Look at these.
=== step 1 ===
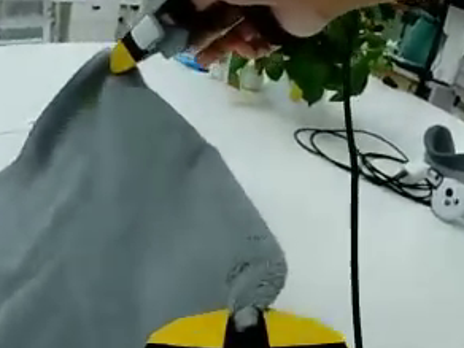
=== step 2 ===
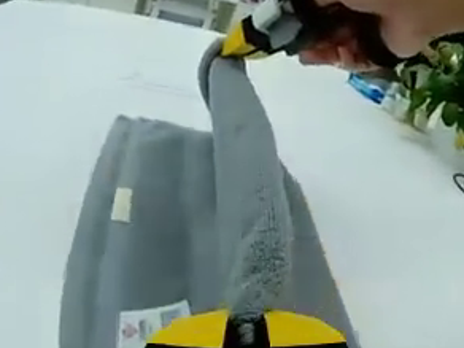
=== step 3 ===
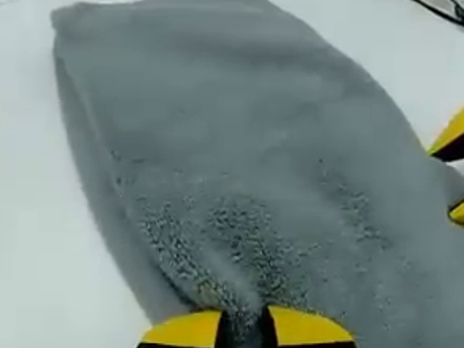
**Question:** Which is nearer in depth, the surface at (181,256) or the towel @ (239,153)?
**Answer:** the surface at (181,256)

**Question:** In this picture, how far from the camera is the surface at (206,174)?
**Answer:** 6.1 inches

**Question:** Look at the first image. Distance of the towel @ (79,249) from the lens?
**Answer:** 10.0 inches

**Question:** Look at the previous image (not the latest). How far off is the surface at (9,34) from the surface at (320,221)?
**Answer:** 27.1 inches

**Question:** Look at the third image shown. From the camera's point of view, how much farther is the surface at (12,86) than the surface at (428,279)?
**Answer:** 2.9 inches

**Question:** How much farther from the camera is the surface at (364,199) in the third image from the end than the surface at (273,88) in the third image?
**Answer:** 11.9 inches

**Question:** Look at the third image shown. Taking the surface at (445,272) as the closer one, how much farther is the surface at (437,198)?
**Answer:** 1.2 inches

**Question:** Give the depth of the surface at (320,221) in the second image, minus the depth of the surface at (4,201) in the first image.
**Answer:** 2.8 inches

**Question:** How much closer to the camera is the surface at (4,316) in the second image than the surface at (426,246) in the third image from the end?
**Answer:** 10.0 inches

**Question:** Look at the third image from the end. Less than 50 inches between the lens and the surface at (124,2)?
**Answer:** nope

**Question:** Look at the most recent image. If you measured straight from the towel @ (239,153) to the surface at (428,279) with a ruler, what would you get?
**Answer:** 4.3 inches

